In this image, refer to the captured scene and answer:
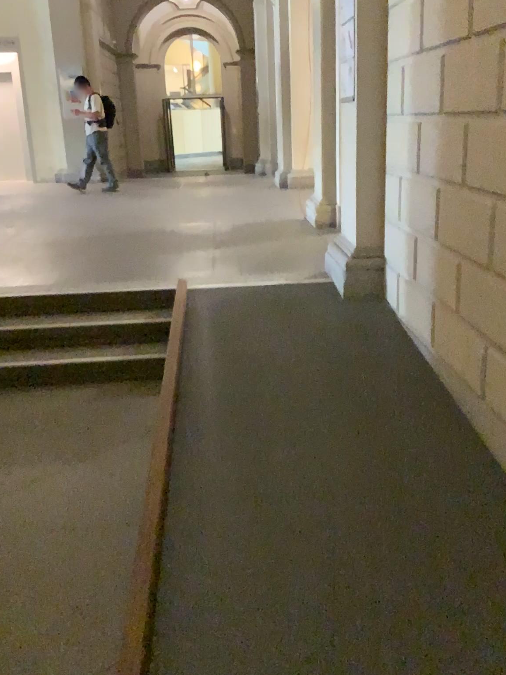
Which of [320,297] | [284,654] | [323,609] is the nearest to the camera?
[284,654]

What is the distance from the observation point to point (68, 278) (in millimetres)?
4897

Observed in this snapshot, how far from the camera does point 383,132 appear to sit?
4136 mm

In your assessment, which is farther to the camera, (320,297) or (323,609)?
(320,297)

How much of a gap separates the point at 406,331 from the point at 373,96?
1498 millimetres

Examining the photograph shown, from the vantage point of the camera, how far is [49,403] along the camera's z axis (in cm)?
392

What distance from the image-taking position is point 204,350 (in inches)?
146

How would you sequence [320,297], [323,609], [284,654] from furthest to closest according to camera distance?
[320,297], [323,609], [284,654]

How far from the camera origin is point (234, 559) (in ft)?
7.29

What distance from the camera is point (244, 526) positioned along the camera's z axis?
237cm

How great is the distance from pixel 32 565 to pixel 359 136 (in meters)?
3.20

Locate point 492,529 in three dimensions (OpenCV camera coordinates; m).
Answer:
(0.78, 0.62, 2.30)

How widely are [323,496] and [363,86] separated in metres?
2.89

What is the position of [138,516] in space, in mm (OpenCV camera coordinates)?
(-443, 692, 2767)

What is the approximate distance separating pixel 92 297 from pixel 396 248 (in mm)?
2007

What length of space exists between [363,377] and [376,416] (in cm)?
38

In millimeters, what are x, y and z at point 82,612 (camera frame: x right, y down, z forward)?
(-534, 860, 2250)

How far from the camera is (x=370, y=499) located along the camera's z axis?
247 centimetres

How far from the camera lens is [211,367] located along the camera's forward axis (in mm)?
3515

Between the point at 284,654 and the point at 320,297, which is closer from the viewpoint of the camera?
the point at 284,654

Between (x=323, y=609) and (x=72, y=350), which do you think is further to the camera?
(x=72, y=350)

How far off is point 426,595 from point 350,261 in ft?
9.30

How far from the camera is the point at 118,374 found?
428cm
